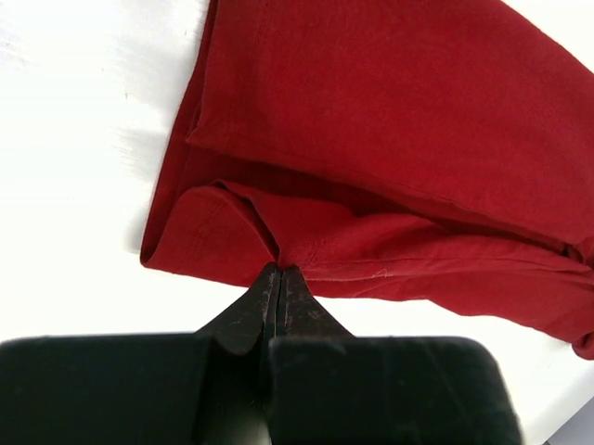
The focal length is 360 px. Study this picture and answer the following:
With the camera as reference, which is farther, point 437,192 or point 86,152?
point 437,192

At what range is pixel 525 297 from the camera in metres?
0.375

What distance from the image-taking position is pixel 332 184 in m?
0.241

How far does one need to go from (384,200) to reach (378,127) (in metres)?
0.057

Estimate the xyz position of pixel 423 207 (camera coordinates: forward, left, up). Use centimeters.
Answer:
(27.8, -9.5, 1.6)

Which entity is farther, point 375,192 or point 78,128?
point 375,192

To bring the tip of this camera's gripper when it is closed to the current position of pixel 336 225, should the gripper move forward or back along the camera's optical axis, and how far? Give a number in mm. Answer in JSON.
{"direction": "forward", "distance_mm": 78}

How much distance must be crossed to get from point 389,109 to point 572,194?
0.226 meters

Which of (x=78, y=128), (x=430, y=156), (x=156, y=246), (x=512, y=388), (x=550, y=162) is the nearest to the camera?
(x=78, y=128)

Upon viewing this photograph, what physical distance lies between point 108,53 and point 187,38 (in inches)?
1.42

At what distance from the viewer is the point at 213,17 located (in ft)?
0.549

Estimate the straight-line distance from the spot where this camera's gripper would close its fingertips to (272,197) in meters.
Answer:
0.073

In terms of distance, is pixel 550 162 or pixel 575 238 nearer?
pixel 550 162

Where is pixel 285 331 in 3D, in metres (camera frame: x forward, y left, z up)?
(0.081, 0.003, -0.023)

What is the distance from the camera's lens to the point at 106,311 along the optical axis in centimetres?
23.2

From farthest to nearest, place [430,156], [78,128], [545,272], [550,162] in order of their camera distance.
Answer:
[545,272]
[550,162]
[430,156]
[78,128]

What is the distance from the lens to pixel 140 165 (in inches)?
7.59

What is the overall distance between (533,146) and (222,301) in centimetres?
26.7

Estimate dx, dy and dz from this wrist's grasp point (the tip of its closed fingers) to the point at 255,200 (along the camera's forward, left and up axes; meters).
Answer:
(0.053, 0.019, 0.031)

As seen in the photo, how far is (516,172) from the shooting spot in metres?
0.288

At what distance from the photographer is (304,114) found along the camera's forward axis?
20.7 cm

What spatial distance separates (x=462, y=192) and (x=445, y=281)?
0.292ft

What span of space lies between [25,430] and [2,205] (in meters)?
0.198

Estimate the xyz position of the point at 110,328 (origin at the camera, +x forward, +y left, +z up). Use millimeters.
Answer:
(241, 126, -68)

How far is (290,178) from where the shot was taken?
0.229 metres

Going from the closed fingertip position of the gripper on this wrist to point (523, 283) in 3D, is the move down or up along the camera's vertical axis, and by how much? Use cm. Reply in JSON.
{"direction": "down", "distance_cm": 4.0}

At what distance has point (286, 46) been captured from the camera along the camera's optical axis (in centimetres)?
18.3
